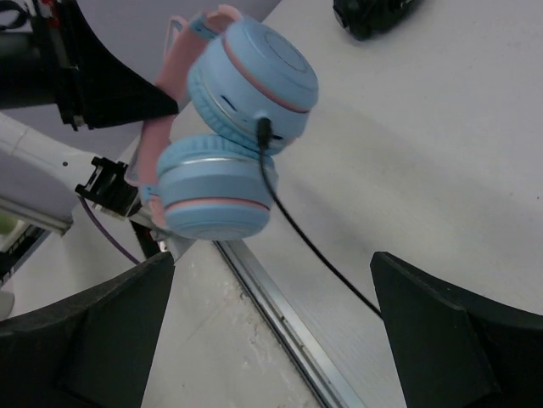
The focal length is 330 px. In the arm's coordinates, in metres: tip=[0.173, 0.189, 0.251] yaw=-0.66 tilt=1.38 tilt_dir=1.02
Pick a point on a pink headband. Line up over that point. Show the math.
Pink headband: at (206, 25)
Where the gripper would land: (401, 334)
Error right in the picture ~ -0.062 m
Error up in the picture ~ 0.218 m
Picture right, in the arm's axes = (cos(yaw), sin(yaw)) = (cos(-0.66), sin(-0.66)) = (0.790, -0.613)
Picture up, in the arm's axes = (-sin(yaw), cos(yaw)) = (0.613, 0.790)
Move = error right * picture right + error up * picture up = -0.062 * (0.790, -0.613) + 0.218 * (0.613, 0.790) = (0.085, 0.210) m
Target = tip + move = (0.173, 0.189) + (0.085, 0.210) = (0.258, 0.399) m
Distance to move = sqrt(0.085**2 + 0.210**2) = 0.227 m
Lined up already (within 0.02 m)? 0.227 >= 0.02, so no
